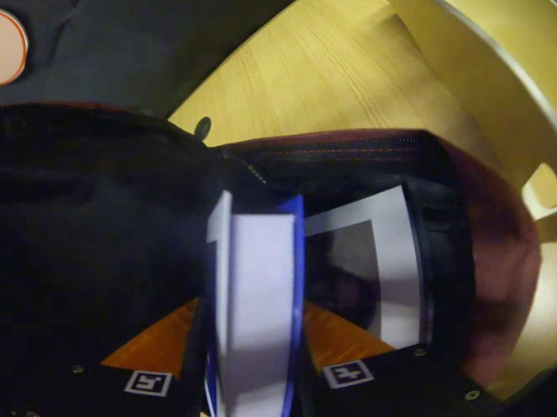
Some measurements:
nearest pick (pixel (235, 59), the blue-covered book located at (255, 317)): the blue-covered book located at (255, 317)
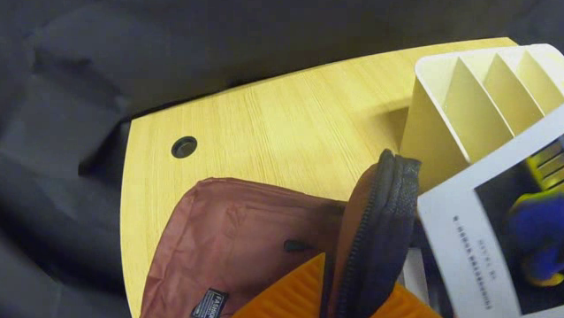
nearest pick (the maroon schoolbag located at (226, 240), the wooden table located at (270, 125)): the maroon schoolbag
